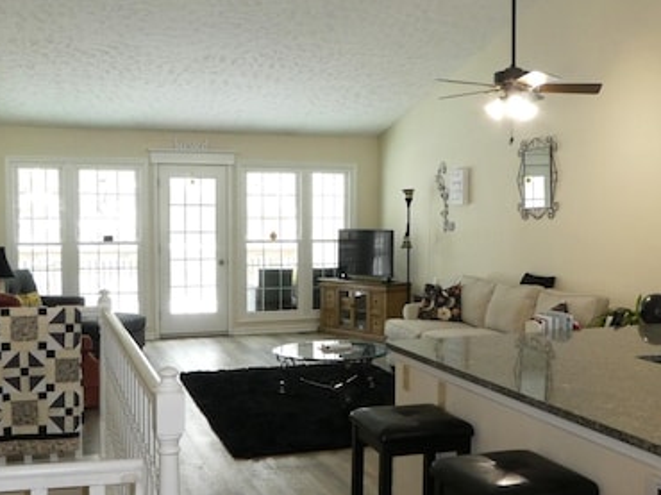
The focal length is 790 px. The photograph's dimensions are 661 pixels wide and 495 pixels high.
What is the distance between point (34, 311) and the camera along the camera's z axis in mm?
4110

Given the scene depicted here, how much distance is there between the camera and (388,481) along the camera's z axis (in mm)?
2759

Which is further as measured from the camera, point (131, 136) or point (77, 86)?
point (131, 136)

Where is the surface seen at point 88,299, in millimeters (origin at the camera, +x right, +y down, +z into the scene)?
(-2730, 588, 8981)

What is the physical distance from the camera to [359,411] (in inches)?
122

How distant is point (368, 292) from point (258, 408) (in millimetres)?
3273

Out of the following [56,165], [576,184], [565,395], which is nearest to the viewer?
[565,395]

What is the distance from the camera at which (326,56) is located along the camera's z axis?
7235mm

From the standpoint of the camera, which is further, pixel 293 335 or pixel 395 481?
pixel 293 335

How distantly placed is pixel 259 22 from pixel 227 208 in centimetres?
335

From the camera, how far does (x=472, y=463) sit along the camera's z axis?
2.34 meters

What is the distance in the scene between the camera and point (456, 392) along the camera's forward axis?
10.1ft

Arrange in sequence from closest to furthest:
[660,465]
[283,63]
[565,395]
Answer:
1. [660,465]
2. [565,395]
3. [283,63]

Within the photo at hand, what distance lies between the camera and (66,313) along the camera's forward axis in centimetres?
409

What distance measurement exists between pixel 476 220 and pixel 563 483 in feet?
18.4

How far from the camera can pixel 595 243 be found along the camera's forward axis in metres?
5.97

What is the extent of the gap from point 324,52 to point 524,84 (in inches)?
123

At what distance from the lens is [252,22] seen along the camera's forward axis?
6.46 m

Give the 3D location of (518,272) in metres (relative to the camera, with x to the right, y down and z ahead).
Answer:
(1.67, 0.22, 6.97)

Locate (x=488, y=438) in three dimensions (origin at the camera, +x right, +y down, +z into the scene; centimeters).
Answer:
(58, 70, 285)

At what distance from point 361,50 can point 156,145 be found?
3.08 m

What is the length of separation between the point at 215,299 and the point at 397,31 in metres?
4.13

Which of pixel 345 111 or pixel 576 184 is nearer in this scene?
pixel 576 184
